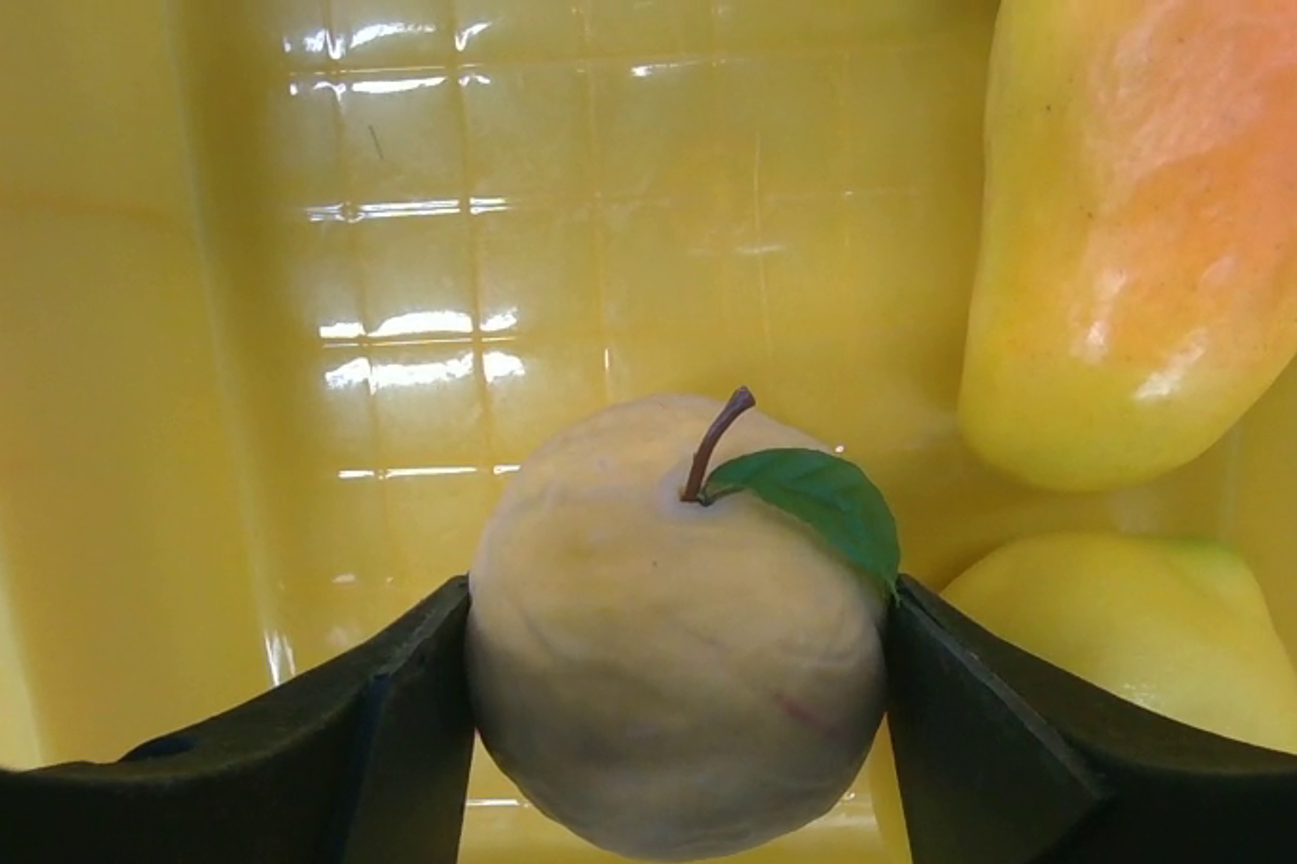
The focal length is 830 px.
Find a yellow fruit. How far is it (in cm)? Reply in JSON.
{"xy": [676, 675], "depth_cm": 11.3}
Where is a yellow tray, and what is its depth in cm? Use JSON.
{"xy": [302, 238], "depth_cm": 17.2}
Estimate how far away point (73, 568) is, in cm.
13.6
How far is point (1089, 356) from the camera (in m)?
0.13
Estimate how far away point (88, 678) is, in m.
0.14
